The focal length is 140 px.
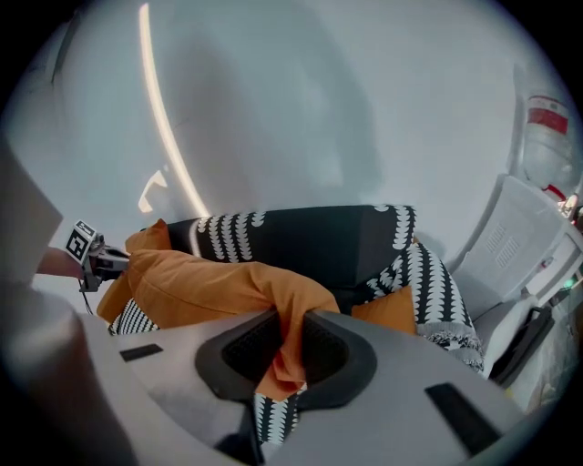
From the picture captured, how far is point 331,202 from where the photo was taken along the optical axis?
0.429 metres

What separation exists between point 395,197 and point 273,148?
0.406 m

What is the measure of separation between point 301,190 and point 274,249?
0.223 m

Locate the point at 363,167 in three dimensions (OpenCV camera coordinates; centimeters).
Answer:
(20.5, -20.3, 34.1)

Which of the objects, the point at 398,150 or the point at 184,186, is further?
the point at 184,186

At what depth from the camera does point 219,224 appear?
0.514m

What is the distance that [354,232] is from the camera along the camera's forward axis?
42.1 centimetres

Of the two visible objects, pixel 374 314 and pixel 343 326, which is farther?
pixel 374 314

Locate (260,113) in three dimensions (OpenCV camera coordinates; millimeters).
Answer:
(-84, -330, 286)

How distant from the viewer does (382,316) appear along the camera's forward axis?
0.345 meters

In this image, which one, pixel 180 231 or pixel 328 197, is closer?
pixel 328 197

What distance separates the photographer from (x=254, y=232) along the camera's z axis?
48.1cm

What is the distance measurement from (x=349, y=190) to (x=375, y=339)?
1.360ft

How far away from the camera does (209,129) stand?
318 mm

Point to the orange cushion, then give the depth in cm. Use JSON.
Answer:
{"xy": [397, 311], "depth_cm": 31.5}

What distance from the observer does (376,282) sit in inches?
18.04

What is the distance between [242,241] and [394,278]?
1.847ft

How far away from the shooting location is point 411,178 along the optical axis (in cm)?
32.4
